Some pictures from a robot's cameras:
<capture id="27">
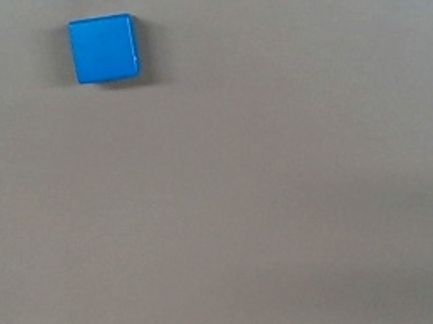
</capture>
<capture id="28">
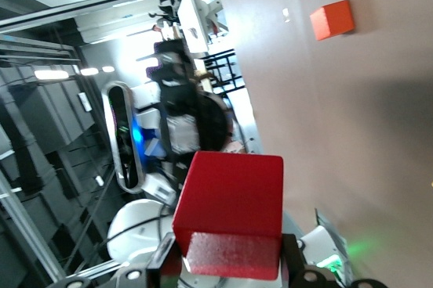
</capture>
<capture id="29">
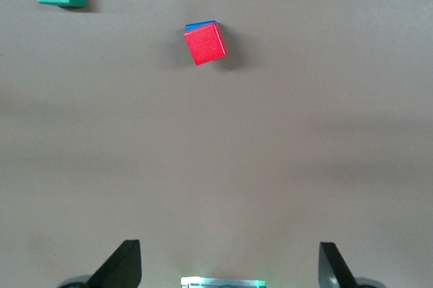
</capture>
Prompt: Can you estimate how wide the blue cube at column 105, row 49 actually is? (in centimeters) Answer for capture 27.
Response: around 5.5 cm

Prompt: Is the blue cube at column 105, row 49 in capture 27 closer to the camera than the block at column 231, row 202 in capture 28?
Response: no

